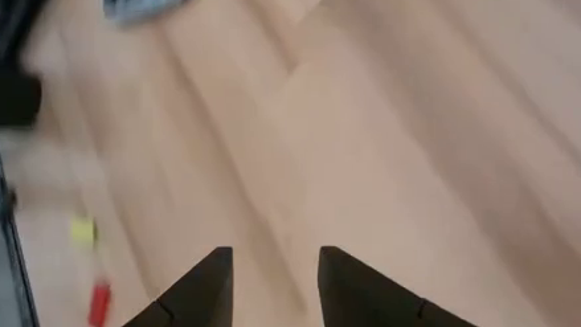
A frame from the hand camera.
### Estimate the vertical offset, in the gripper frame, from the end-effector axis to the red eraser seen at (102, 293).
Move the gripper 7.1 inches down.

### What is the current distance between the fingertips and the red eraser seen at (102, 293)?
Close to 13.4 inches.

